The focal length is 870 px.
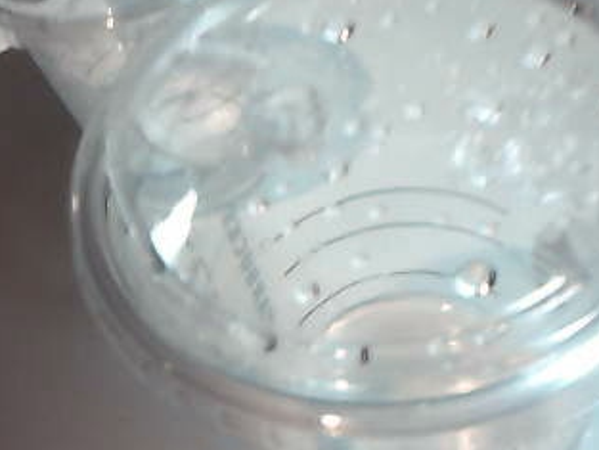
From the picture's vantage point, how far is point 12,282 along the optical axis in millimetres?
286

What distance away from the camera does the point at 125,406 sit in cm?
25.1

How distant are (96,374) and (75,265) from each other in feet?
0.142

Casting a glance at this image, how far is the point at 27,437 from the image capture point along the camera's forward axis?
0.250 meters

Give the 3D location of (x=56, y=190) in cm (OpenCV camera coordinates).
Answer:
(-8.5, -1.2, 30.8)

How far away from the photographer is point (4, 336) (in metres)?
0.273

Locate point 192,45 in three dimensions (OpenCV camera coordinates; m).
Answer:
(-0.019, -0.032, 0.152)

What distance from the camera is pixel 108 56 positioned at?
24.5 centimetres

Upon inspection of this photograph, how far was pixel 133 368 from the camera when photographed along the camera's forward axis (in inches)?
10.16

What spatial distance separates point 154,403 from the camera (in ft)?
0.820

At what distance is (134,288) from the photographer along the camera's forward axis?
13.1cm

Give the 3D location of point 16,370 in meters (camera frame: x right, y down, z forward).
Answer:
(-0.083, 0.042, 0.265)

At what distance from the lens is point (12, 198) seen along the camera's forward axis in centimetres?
30.9
